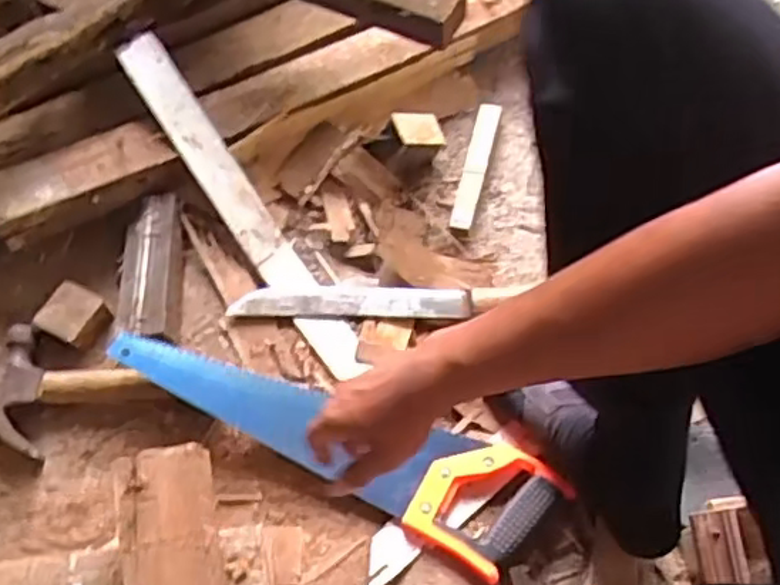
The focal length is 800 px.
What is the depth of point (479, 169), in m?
0.895
